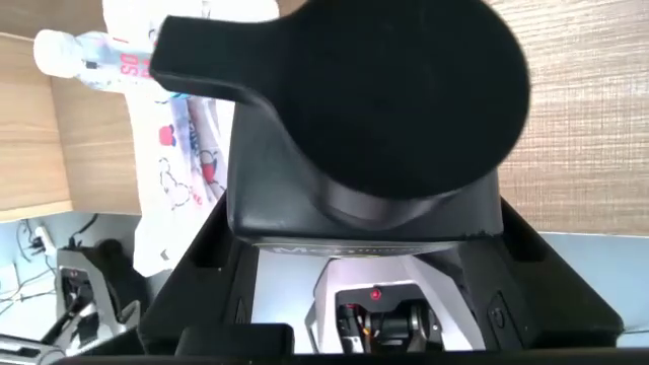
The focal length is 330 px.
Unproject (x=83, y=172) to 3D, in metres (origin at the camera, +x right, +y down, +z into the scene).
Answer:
(-0.472, -0.011, 0.642)

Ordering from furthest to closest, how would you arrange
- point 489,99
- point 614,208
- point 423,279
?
1. point 423,279
2. point 614,208
3. point 489,99

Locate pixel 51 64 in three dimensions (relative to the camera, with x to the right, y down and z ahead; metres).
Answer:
(-0.247, -0.103, 0.296)

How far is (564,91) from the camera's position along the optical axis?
30.0cm

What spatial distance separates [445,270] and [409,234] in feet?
2.81

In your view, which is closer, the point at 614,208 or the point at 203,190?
the point at 614,208

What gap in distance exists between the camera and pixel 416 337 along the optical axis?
36.95 inches

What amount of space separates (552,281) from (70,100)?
78.7cm

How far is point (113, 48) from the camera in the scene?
1.071 ft

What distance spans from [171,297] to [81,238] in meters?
2.21

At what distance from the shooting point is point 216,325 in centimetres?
6.6

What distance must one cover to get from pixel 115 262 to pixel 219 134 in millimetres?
1611

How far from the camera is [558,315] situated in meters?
0.07

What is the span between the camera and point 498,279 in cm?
8.3

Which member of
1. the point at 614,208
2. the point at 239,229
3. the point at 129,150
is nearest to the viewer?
the point at 239,229

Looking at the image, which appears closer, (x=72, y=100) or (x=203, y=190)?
(x=203, y=190)

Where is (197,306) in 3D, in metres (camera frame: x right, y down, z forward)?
(-0.028, 0.028, 0.073)

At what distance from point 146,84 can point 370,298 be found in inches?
32.99

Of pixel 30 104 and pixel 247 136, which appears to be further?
pixel 30 104

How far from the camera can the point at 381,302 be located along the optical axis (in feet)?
3.18

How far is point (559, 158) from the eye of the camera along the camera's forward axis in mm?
308

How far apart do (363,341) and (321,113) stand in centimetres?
109.9

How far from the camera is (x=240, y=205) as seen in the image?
76mm
